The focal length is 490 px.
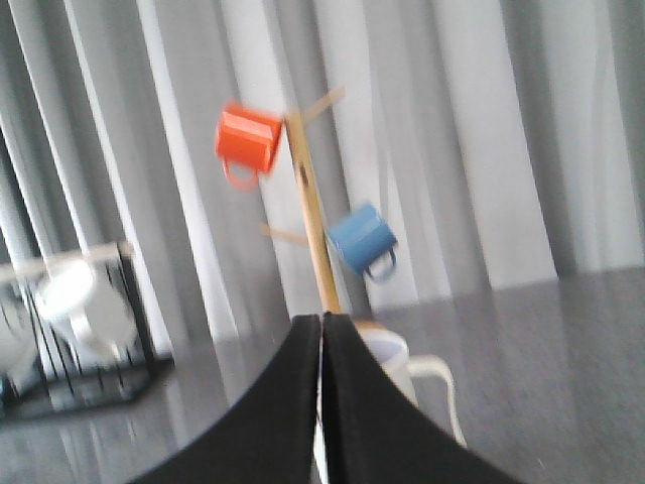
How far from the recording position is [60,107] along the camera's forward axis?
0.80 meters

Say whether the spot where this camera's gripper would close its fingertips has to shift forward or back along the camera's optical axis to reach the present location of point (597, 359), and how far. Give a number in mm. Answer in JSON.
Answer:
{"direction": "forward", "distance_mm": 347}

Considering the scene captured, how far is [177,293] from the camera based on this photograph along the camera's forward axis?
85.2 centimetres

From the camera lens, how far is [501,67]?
2.249 ft

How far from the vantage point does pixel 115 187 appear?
80.3 centimetres

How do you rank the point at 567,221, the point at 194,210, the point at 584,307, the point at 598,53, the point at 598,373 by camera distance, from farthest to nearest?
the point at 194,210
the point at 567,221
the point at 598,53
the point at 584,307
the point at 598,373

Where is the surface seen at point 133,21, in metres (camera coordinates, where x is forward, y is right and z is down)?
(0.783, -0.303, -0.330)

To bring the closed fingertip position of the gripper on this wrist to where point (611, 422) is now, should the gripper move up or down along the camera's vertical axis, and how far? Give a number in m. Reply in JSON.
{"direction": "down", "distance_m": 0.109}

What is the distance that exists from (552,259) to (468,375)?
33.1 cm

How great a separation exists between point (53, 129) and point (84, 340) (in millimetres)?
396

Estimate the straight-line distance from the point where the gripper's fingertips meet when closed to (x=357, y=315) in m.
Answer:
0.66

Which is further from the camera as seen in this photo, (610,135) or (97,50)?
(97,50)

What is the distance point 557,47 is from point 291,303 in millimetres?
550

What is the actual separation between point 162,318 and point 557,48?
0.73 m

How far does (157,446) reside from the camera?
485mm

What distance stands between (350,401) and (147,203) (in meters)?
0.81

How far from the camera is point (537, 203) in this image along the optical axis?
28.27 inches

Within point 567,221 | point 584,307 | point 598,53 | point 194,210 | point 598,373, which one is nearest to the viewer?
point 598,373

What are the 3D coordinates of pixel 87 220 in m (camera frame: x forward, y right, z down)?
(0.826, -0.397, -0.019)

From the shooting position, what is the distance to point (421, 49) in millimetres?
711

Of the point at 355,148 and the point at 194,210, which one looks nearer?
the point at 355,148

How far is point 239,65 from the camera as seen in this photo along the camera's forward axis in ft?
2.48

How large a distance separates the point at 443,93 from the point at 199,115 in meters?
0.38

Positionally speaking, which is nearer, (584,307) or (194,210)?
(584,307)

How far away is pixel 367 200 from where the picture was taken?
0.75 metres

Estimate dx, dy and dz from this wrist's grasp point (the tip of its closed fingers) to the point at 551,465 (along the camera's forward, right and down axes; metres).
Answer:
(0.222, 0.153, 0.127)

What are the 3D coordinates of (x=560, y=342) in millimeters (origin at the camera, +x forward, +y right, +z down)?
(517, 243, 115)
